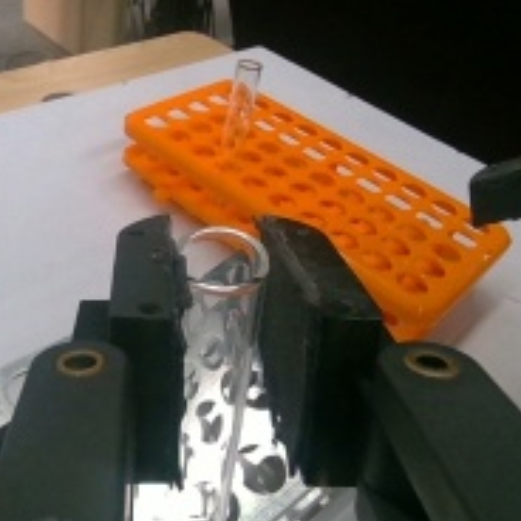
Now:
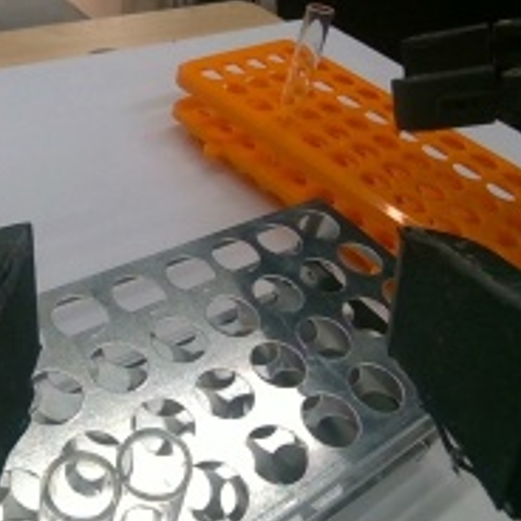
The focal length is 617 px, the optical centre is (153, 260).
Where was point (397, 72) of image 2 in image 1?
[339, 95]
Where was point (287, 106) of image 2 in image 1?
[228, 149]
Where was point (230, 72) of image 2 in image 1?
[173, 117]
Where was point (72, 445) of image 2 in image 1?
hidden
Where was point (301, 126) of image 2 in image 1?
[241, 168]
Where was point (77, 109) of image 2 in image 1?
[33, 160]
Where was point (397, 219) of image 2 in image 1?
hidden
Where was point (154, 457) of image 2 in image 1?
hidden
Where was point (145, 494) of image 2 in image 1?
out of view
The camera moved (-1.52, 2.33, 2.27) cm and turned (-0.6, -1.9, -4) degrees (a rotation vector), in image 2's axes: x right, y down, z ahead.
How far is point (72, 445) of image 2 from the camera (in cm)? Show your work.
Match in image 1: hidden, so can't triangulate
Depth ≈ 16.7 cm
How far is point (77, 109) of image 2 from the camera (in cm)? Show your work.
Match in image 1: (33, 160)
Lens distortion: small
With the camera's turn undone = (33, 160) rotated by (0.6, 1.9, 4) degrees = (61, 147)
Parallax in y = 147 - 109 = 38 px
Pixels from centre = 147 - 260 = -113 px
Depth = (focal length · move down - pixels from centre · move ahead) / parallax = (617 · 2.33 - (-113) · 2.27) / 38 = (1437.61 - (-256.51)) / 38 = 1694.12 / 38 = 44.6 cm
